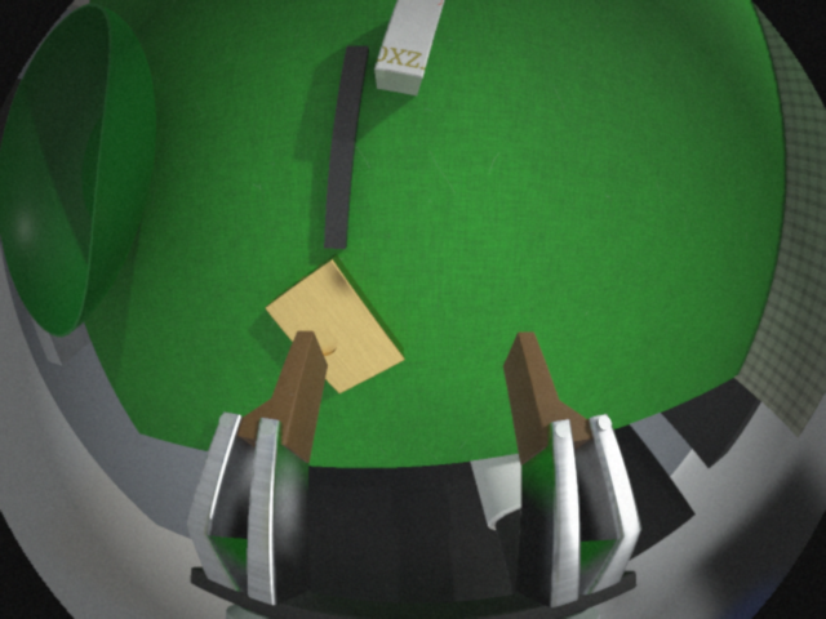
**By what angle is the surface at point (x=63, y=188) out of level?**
Approx. 44°.

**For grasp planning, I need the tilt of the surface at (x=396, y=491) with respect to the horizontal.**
Approx. 90°.

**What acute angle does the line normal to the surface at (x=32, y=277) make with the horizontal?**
Approx. 14°.

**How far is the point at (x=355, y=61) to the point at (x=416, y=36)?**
Approx. 4 centimetres.

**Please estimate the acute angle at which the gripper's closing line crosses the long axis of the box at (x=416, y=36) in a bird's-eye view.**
Approx. 78°.

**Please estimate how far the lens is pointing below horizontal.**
Approx. 66°.

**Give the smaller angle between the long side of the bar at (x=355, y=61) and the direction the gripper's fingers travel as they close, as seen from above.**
Approx. 83°.

